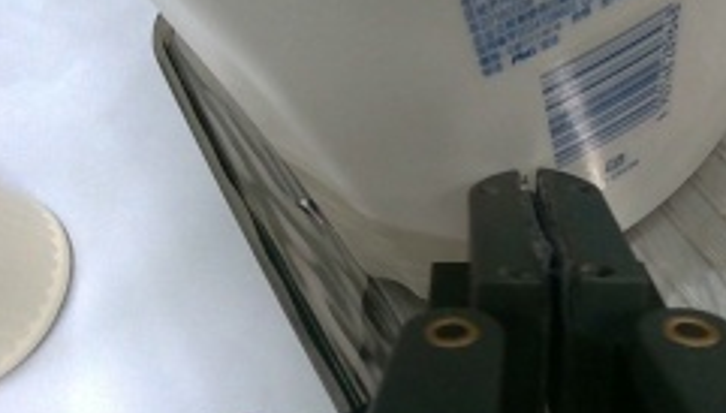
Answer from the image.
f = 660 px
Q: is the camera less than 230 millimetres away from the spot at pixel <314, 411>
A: yes
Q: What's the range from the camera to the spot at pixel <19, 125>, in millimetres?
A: about 229 millimetres
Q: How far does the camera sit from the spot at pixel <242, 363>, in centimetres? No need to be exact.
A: about 17 centimetres
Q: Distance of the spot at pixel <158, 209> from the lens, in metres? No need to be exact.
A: about 0.20 metres
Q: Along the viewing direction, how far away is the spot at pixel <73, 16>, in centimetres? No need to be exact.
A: about 24 centimetres
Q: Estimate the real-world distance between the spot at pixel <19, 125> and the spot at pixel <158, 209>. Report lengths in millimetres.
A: about 65 millimetres
